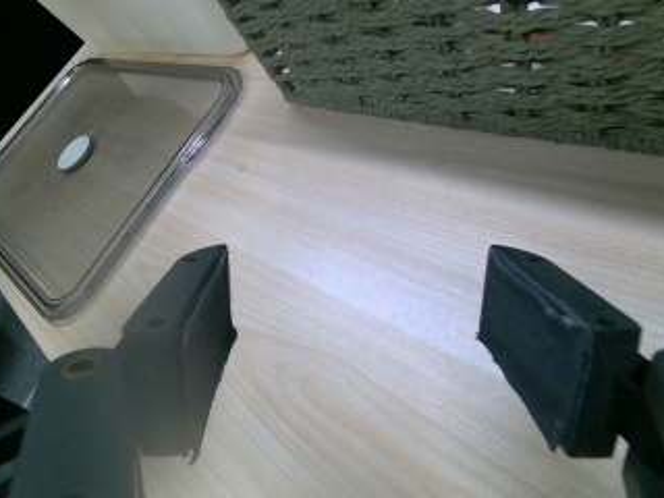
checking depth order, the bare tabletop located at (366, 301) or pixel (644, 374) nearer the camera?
pixel (644, 374)
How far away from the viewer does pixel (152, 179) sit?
about 30 centimeters
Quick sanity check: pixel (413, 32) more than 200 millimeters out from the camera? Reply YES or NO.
NO
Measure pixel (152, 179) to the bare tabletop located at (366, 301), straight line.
about 19 centimeters
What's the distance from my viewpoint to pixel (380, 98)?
about 21 centimeters
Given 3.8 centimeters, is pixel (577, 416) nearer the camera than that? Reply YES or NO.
NO
